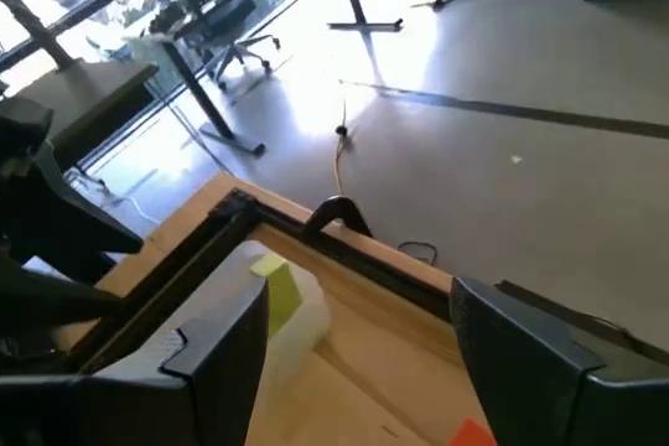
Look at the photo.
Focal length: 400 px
How should I move, left or right, to get my gripper in line with the yellow-green block at (270,266)? left
Report the distance the yellow-green block at (270,266) lies ahead of the fingertips along the gripper's heading. [cm] 27 centimetres
